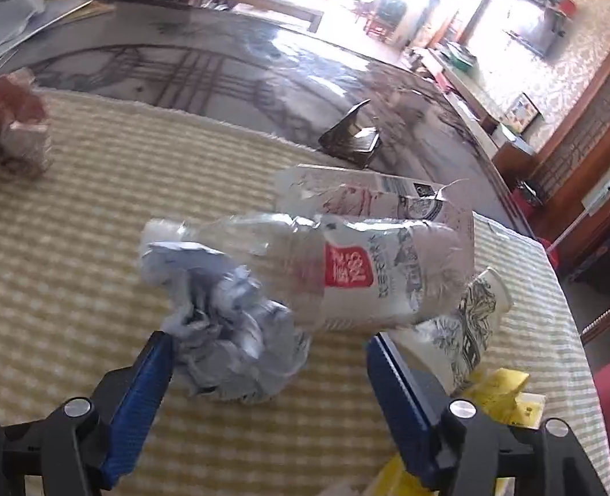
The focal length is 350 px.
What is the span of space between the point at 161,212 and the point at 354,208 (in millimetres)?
118

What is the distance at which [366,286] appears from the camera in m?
0.16

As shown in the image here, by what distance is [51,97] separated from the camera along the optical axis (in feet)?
0.78

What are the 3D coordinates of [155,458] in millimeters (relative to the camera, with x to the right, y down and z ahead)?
(-63, 93, 125)

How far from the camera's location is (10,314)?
0.13 metres

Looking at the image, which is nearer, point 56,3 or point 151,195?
point 151,195

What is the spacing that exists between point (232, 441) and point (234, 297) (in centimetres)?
7.7

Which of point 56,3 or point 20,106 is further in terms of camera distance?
point 56,3

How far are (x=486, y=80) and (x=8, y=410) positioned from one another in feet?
12.53

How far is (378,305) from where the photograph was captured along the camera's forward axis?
165mm

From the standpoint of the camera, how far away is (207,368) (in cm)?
11.9

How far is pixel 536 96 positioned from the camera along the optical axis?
2.30m

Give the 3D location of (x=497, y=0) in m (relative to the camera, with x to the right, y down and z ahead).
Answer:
(2.129, -2.596, 2.659)

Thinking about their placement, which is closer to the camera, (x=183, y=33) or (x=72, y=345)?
(x=72, y=345)

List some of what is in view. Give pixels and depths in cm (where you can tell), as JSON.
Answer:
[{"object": "crumpled reddish wrapper", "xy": [12, 128], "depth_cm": 14.8}, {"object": "crumpled white paper ball", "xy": [224, 329], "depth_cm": 11.9}, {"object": "crushed clear plastic bottle", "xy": [356, 266]}, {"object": "paper cup", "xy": [471, 323], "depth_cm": 17.6}]

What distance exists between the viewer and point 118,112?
9.98 inches

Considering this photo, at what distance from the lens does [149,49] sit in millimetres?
351

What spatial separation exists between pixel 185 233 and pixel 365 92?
0.41 meters
